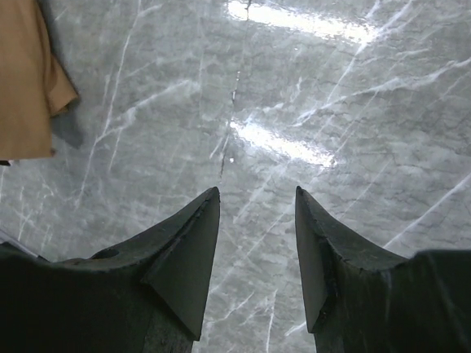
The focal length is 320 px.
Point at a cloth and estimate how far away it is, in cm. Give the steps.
Position in the image: (37, 91)
Opposite edges: (38, 6), (38, 157)
Size in the image = 157 − 6 = 151 px
Actual size ≈ 15.7 cm
Distance from the camera = focal length × actual size ÷ size in the image = 320 × 15.7 ÷ 151 = 33.3 cm
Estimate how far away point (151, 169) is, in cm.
32.5
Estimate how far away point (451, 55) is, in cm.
19.4
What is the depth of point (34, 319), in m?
0.038
